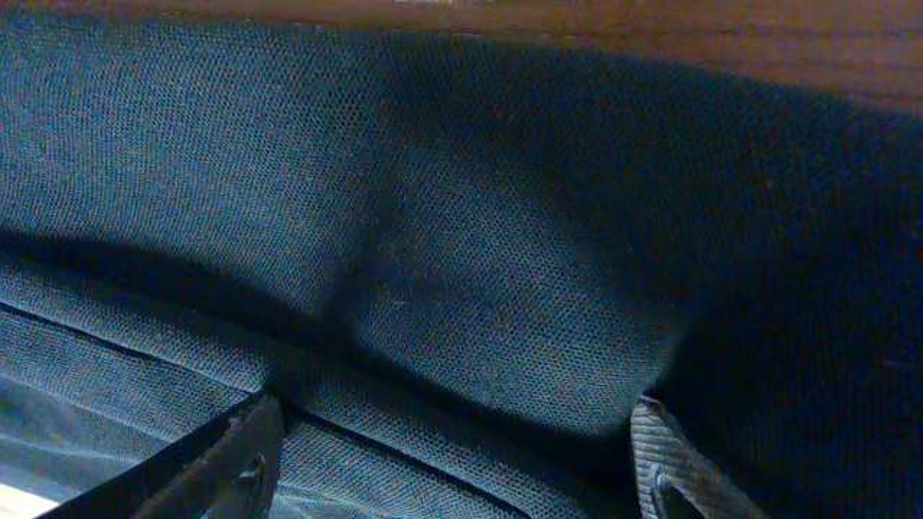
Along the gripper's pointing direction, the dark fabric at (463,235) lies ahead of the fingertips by 0.6 centimeters.
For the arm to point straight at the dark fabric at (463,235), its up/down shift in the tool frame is 4.0 centimeters up.
